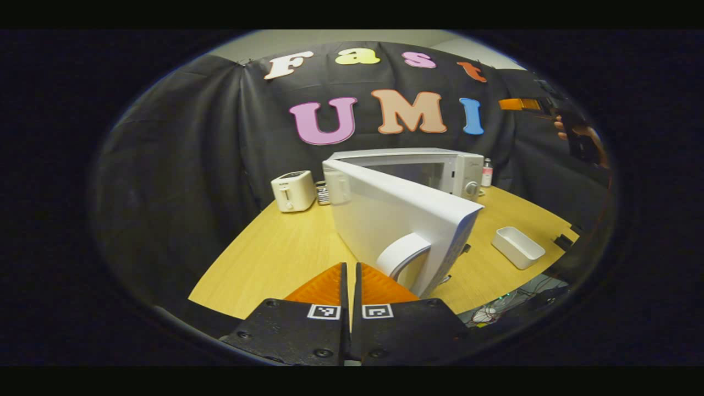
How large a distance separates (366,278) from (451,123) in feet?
3.036

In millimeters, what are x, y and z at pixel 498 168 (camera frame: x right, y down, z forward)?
(923, -253, 796)

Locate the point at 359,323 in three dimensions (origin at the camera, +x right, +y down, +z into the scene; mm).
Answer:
(3, 61, 61)

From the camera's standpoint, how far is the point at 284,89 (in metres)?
0.612

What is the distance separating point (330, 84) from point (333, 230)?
709mm

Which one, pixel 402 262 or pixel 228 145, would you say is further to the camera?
pixel 228 145

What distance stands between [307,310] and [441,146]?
3.031ft

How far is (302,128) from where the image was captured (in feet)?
2.353

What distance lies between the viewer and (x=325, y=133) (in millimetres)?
735

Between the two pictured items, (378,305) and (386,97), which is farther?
(386,97)

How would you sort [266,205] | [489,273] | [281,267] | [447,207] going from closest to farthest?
[447,207]
[489,273]
[281,267]
[266,205]

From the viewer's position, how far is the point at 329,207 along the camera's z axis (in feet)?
2.197

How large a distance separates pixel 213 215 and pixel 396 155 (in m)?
0.760

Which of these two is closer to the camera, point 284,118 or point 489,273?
point 489,273

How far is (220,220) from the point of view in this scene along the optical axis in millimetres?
621

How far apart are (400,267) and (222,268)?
16.97 inches

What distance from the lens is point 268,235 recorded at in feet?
1.580

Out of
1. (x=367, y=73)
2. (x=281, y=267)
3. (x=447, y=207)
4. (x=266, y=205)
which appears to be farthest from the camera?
(x=266, y=205)

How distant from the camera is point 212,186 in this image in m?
0.574

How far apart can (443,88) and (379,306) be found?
0.990 meters

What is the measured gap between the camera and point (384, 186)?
17.4cm

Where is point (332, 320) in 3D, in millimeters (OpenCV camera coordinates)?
(-9, 60, 62)

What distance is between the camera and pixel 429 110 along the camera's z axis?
0.670 metres
